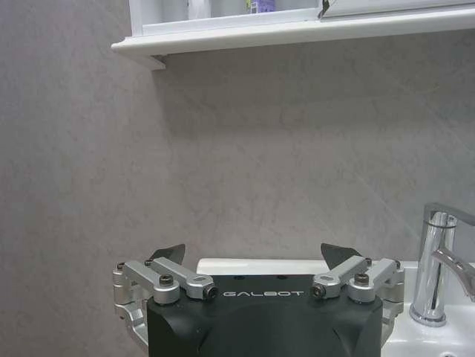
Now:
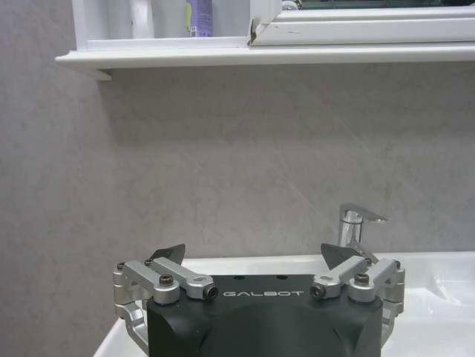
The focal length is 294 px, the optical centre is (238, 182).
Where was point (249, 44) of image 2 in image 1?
[319, 16]
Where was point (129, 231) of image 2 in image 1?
[183, 228]
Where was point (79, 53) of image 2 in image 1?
[134, 39]
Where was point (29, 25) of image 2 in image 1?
[87, 17]
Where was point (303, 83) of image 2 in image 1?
[378, 62]
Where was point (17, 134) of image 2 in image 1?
[76, 128]
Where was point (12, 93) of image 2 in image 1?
[71, 87]
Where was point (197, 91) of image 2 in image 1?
[256, 76]
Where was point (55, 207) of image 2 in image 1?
[110, 201]
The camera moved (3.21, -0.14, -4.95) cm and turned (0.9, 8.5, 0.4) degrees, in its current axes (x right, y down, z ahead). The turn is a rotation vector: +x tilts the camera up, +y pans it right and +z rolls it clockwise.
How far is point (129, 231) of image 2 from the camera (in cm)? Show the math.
In image 1: (183, 228)
Lens distortion: small
With the camera's turn undone = (183, 228) rotated by (-0.9, -8.5, -0.4) degrees = (136, 235)
Shift in x = 136 - 129 = 7 px, too small to triangulate
Estimated depth: about 61.0 cm
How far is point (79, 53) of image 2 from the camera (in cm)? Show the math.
In image 1: (134, 39)
Lens distortion: small
With the camera's turn undone = (134, 39) rotated by (-0.9, -8.5, -0.4) degrees = (82, 36)
Shift in y = 36 - 53 = -17 px
Pixels from centre = 36 - 182 = -146 px
Depth = (focal length * move down - pixels from centre * move ahead) / shift = (294 * (-0.14) - (-146) * (-4.95)) / (-17) = (-41.16 - 722.7) / (-17) = -763.86 / (-17) = 44.9 cm
